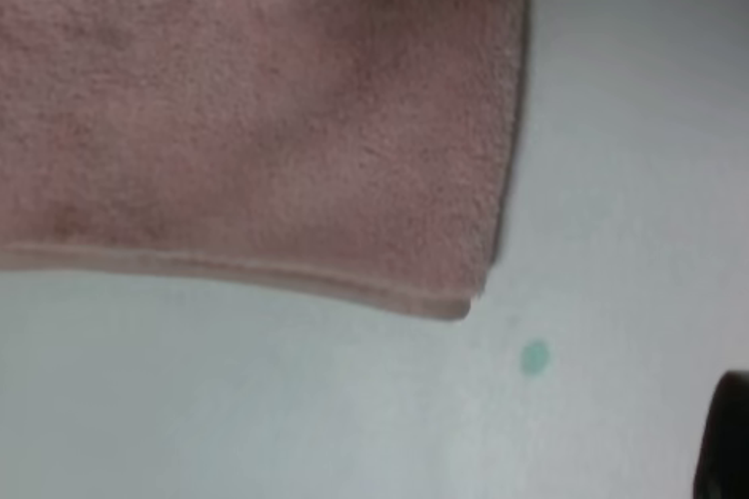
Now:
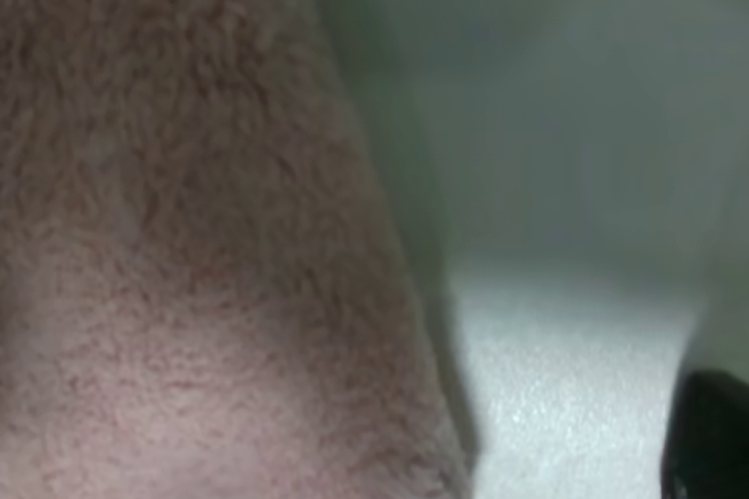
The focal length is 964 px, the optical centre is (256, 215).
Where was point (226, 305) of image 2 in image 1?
[410, 115]
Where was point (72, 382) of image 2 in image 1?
[307, 125]
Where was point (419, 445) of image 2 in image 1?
[476, 227]
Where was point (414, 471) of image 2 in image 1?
[468, 238]
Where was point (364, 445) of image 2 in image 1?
[448, 216]
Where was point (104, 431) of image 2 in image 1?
[311, 159]
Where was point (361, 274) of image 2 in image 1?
[489, 124]
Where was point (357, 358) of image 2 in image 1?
[466, 167]
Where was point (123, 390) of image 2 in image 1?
[333, 139]
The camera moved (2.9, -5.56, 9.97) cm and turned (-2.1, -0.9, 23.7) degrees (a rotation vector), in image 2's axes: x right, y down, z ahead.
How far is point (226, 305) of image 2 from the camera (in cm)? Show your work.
In image 1: (410, 115)
Lens distortion: small
Corrected for the turn = (410, 115) rotated by (2.1, 0.9, -23.7) degrees = (365, 23)
Disparity in y = 23 − 305 = -282 px
Pixels from centre = 23 − 215 = -192 px
Depth = (focal length × move down − pixels from centre × move ahead) / disparity = (964 × (-5.56) − (-192) × 9.97) / (-282) = (-5359.84 − (-1914.24)) / (-282) = -3445.6 / (-282) = 12.2 cm
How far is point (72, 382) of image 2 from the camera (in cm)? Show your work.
In image 1: (307, 125)
Lens distortion: small
Corrected for the turn = (307, 125) rotated by (2.1, 0.9, -23.7) degrees = (274, 74)
Disparity in y = 74 − 382 = -308 px
Pixels from centre = 74 − 215 = -141 px
Depth = (focal length × move down − pixels from centre × move ahead) / disparity = (964 × (-5.56) − (-141) × 9.97) / (-308) = (-5359.84 − (-1405.77)) / (-308) = -3954.07 / (-308) = 12.8 cm
